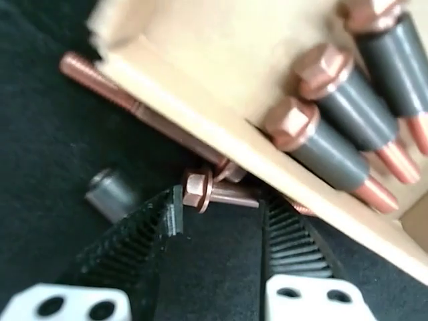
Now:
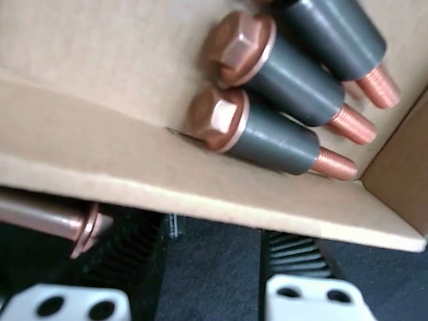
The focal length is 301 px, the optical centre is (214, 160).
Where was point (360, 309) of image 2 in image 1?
on the gripper
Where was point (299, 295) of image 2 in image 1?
on the gripper
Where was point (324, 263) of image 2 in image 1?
on the gripper
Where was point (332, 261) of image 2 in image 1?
on the gripper
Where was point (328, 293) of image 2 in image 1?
on the gripper
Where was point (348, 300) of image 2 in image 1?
on the gripper
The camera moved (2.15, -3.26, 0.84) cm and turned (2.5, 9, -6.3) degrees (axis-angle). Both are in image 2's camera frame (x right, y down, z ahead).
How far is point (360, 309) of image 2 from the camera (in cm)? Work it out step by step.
Same point in image 1: it moves with the camera, so can't triangulate
Depth by eye ≈ 6.9 cm
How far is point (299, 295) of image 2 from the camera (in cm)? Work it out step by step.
Same point in image 1: it moves with the camera, so can't triangulate
Depth by eye ≈ 7.3 cm
